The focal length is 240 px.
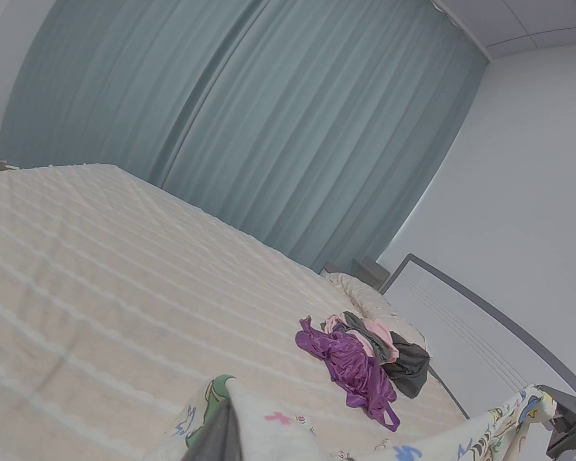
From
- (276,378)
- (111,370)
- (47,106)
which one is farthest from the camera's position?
(47,106)

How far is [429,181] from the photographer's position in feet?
6.164

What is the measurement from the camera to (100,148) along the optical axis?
131.5 cm

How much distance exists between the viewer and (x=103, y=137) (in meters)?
1.305

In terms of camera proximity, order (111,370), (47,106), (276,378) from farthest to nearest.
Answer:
(47,106) → (276,378) → (111,370)

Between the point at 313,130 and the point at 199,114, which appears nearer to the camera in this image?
the point at 199,114

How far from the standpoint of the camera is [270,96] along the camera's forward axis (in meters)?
1.492

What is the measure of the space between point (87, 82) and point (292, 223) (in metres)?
1.755

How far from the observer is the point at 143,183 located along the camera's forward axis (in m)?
1.139

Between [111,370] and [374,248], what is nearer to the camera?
[111,370]

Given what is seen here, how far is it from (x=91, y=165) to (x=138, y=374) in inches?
46.25

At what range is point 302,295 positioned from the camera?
953mm

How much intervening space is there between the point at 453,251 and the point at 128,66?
7.733ft

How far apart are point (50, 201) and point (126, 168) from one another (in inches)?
41.80

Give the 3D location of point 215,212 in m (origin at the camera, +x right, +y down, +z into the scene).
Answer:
(-0.483, -0.127, 1.578)

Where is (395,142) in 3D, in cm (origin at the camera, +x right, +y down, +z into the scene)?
(81.0, -67.1, 174.9)

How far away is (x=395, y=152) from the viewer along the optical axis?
1.769 meters

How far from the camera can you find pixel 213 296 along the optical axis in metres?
0.555

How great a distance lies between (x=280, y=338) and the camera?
556 millimetres

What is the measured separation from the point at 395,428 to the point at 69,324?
2.375ft

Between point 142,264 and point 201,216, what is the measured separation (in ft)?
2.364

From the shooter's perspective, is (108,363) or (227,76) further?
(227,76)

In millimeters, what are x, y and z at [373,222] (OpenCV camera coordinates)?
(677, -78, 1908)
